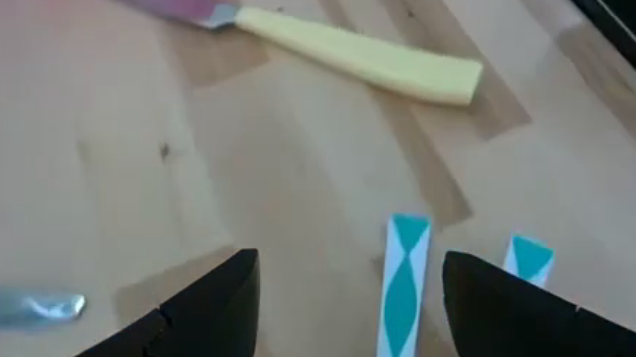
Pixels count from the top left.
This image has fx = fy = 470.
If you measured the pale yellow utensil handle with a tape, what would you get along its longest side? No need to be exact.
~10cm
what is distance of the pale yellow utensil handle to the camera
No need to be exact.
~19cm
